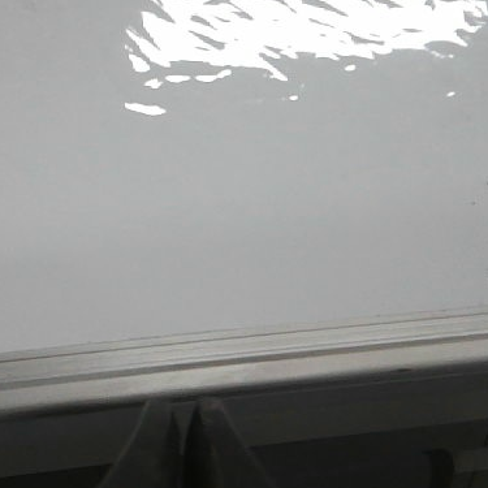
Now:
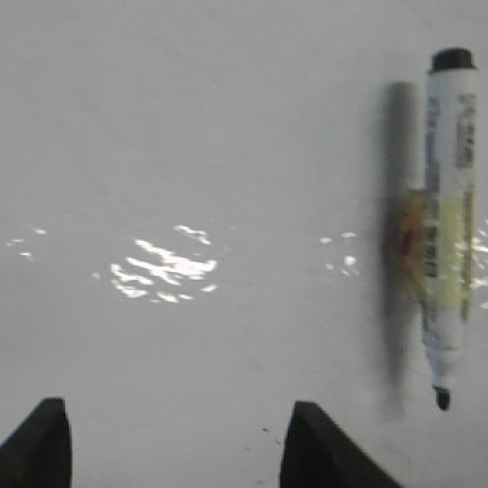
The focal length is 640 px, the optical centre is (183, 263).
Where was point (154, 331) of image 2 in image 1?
[347, 76]
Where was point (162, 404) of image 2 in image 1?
[367, 150]
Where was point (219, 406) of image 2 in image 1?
[429, 155]
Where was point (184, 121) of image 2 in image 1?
out of view
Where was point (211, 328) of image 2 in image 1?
[406, 74]
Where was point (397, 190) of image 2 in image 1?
out of view
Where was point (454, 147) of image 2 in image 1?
out of view
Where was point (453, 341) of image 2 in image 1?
out of view
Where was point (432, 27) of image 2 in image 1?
out of view
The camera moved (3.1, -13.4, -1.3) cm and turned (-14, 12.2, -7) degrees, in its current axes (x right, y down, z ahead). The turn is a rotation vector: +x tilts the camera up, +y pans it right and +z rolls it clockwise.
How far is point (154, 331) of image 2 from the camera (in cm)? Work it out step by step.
Same point in image 1: (347, 76)
Lens distortion: small
With the camera's turn undone = (347, 76) rotated by (14, -12.2, 7) degrees = (249, -84)
Parallax in y = -84 - 331 = -415 px
Pixels from centre = -84 - 263 = -347 px
Depth = (focal length * move down - pixels from centre * move ahead) / parallax = (640 * (-13.4) - (-347) * (-1.3)) / (-415) = (-8576 - 451.1) / (-415) = -9027.1 / (-415) = 21.8 cm
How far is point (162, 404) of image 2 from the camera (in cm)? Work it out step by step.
Same point in image 1: (367, 150)
Lens distortion: small
With the camera's turn undone = (367, 150) rotated by (14, -12.2, 7) degrees = (256, 3)
Parallax in y = 3 - 404 = -401 px
Pixels from centre = 3 - 263 = -260 px
Depth = (focal length * move down - pixels from centre * move ahead) / parallax = (640 * (-13.4) - (-260) * (-1.3)) / (-401) = (-8576 - 338) / (-401) = -8914 / (-401) = 22.2 cm
